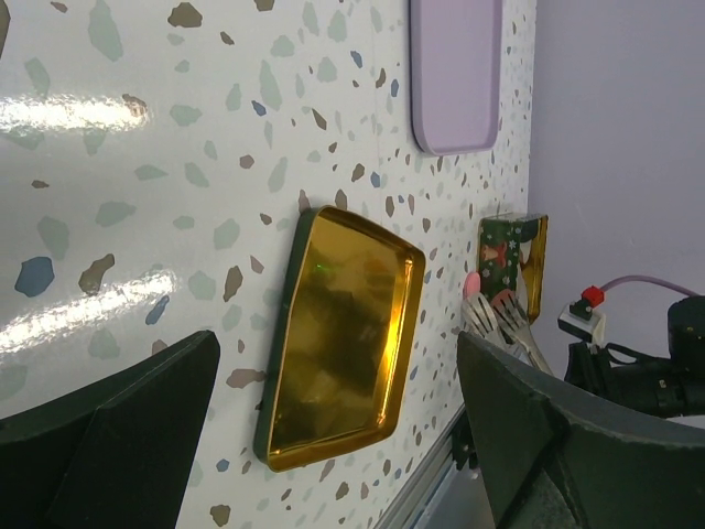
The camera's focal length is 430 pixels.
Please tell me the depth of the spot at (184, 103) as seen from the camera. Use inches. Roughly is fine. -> 8 in
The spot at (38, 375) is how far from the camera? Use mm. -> 167 mm
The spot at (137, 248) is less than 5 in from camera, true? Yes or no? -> No
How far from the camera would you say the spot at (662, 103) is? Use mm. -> 662 mm
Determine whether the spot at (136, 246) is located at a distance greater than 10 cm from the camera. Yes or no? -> Yes
